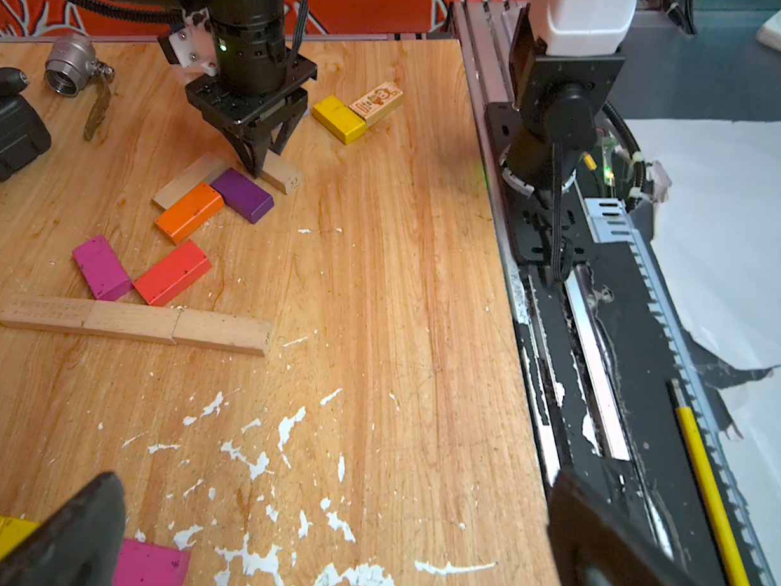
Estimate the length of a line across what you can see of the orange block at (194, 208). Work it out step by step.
Physical size ≈ 6.0 cm
Endpoints: (165, 234), (215, 191)
Size in pixels = √((215 - 165)² + (234 - 191)²) = 66 px
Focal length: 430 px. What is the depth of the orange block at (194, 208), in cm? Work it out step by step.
Distance from the camera = focal length × physical size / size in pixels = 430 × 6.0 / 66 = 39.1 cm
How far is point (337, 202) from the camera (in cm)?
42.7
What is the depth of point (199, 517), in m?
0.288
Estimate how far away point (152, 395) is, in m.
0.332
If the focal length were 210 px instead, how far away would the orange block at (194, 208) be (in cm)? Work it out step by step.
Distance from the camera = focal length × physical size / size in pixels = 210 × 6.0 / 66 = 19.1 cm
